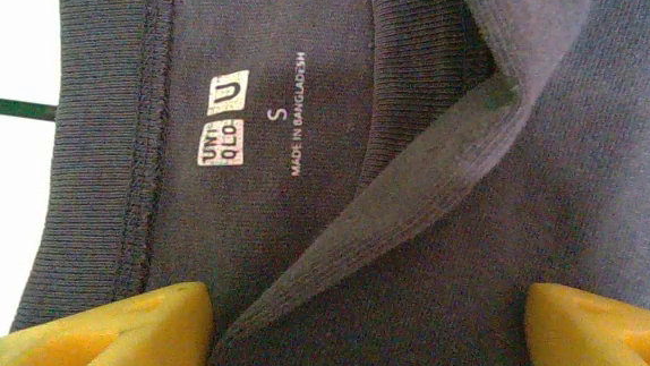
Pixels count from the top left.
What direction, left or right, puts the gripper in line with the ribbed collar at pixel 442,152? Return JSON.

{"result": "right"}

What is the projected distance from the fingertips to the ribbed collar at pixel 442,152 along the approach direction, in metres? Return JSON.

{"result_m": 0.008}

